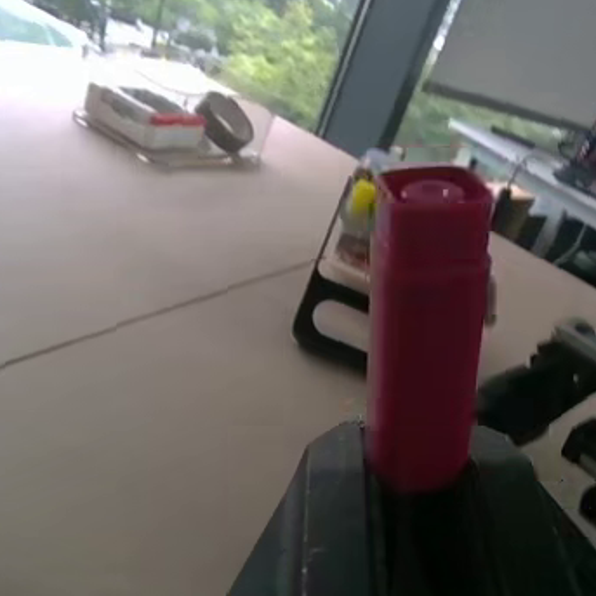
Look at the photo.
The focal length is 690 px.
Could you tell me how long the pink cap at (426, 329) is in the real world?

Approx. 36 millimeters

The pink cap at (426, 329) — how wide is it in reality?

Approx. 12 millimeters

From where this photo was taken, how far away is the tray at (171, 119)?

Approx. 488 millimeters

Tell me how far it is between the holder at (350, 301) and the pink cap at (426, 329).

Approx. 271 millimeters

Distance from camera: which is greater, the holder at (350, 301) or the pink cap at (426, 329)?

The holder

